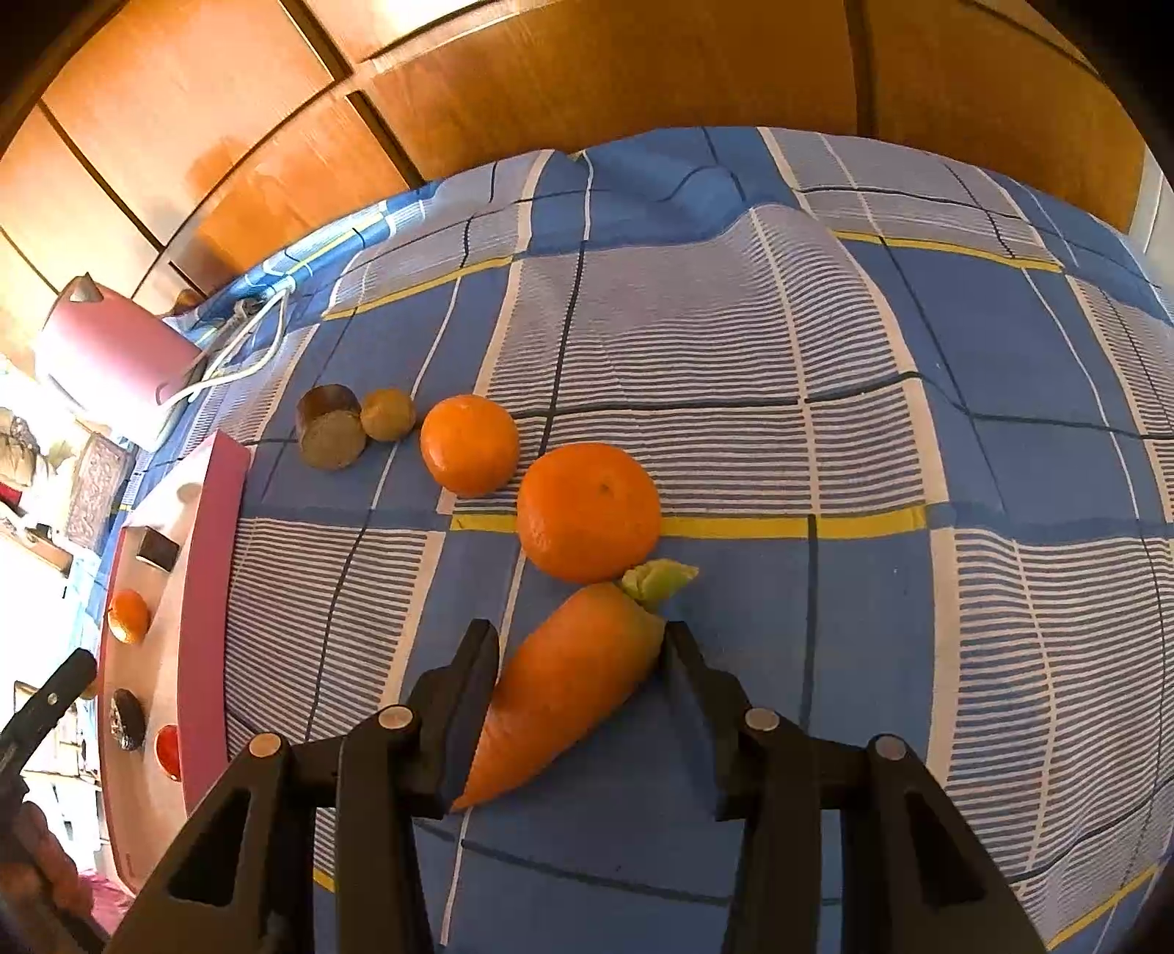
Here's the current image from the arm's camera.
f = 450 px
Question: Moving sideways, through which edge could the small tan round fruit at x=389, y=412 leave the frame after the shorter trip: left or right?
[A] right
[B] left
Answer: B

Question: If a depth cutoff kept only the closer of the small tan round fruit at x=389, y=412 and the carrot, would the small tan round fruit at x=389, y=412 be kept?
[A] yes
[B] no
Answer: B

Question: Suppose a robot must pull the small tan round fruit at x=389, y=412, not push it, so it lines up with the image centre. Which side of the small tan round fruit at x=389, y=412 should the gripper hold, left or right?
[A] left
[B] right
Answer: B

